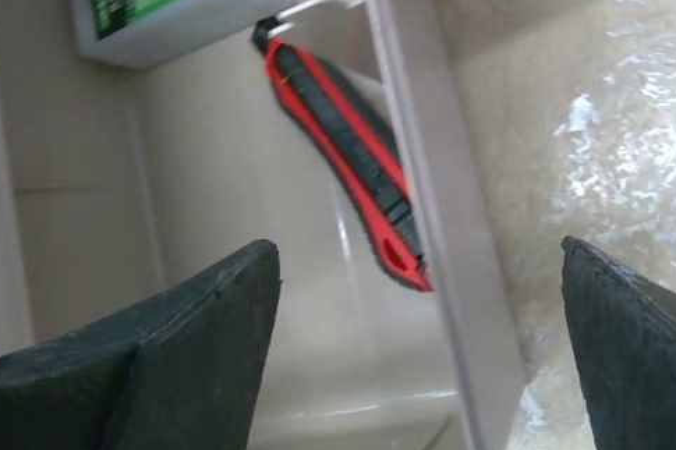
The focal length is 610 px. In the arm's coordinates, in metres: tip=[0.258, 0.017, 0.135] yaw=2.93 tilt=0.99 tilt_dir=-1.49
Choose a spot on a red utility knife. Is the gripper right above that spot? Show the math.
Red utility knife: at (346, 128)
Where the gripper would land: (534, 242)
Gap right in the image ≈ -0.071 m
Gap up in the image ≈ 0.048 m
Image right, in the arm's axes = (cos(yaw), sin(yaw)) = (cos(2.93), sin(2.93)) = (-0.978, 0.210)
Image up, in the arm's axes = (-sin(yaw), cos(yaw)) = (-0.210, -0.978)
Move = gap right × image right + gap up × image up = -0.071 × (-0.978, 0.210) + 0.048 × (-0.210, -0.978) = (0.059, -0.062) m
New position = tip + move = (0.258, 0.017) + (0.059, -0.062) = (0.317, -0.045) m
Length of the move = √(0.059² + (-0.062)²) = 0.086 m
Lined up (within 0.02 m)? 0.086 ≥ 0.02, so no
